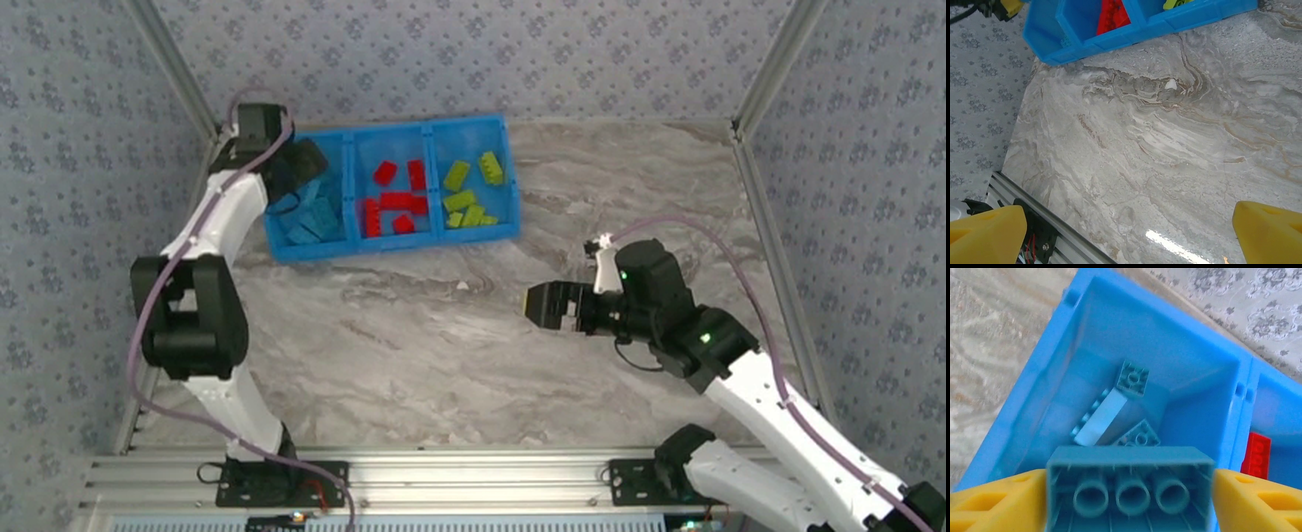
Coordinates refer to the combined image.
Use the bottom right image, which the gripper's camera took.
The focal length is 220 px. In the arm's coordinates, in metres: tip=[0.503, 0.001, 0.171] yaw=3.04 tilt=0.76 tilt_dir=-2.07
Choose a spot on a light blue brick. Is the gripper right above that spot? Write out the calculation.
Light blue brick: at (1131, 482)
Going straight down, the gripper lands at: (1131, 481)
Error right in the image ≈ -0.005 m
Error up in the image ≈ 0.000 m
Image right, in the arm's axes = (cos(yaw), sin(yaw)) = (cos(3.04), sin(3.04)) = (-0.995, 0.101)
Image up, in the arm's axes = (-sin(yaw), cos(yaw)) = (-0.101, -0.995)
Move = error right * image right + error up * image up = -0.005 * (-0.995, 0.101) + 0.000 * (-0.101, -0.995) = (0.005, -0.001) m
Goal = tip + move = (0.503, 0.001) + (0.005, -0.001) = (0.508, 0.000) m
Length of the move = sqrt(0.005^2 + (-0.001)^2) = 0.005 m
Lined up (within 0.02 m)? 0.005 < 0.02, so yes
